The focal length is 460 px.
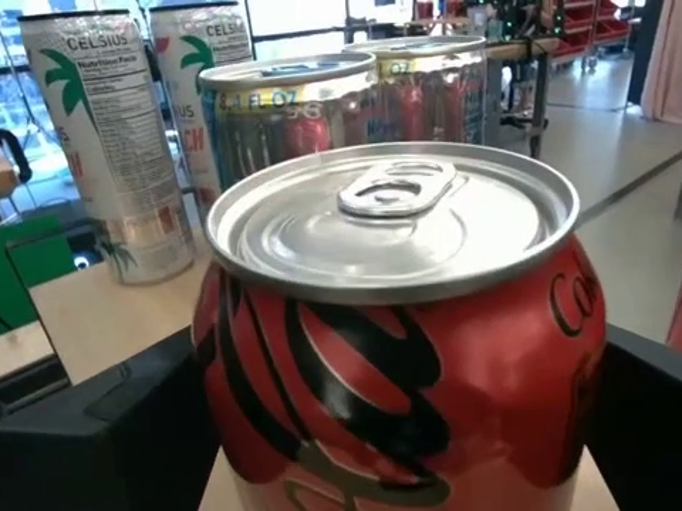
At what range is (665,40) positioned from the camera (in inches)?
139.87

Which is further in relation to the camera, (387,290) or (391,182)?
(391,182)

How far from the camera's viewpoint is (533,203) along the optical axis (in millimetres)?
77

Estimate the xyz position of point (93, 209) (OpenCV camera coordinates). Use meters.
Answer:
(-0.146, -0.027, 0.278)

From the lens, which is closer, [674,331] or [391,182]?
[391,182]

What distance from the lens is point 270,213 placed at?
0.264ft

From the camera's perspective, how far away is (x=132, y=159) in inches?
10.45

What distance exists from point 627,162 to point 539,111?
698 millimetres

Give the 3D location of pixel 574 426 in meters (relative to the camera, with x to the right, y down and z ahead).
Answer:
(0.035, 0.025, 0.067)

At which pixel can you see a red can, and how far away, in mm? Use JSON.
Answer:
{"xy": [399, 341], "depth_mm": 58}

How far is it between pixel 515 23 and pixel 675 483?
137.78 inches

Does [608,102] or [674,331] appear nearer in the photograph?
[674,331]

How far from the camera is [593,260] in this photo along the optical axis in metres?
2.08

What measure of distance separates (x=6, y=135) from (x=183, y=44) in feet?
5.05

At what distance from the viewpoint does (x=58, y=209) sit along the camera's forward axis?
187.0cm

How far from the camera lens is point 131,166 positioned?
0.874 ft

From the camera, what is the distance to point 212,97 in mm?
123

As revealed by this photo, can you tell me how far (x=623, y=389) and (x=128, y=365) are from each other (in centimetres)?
8.4
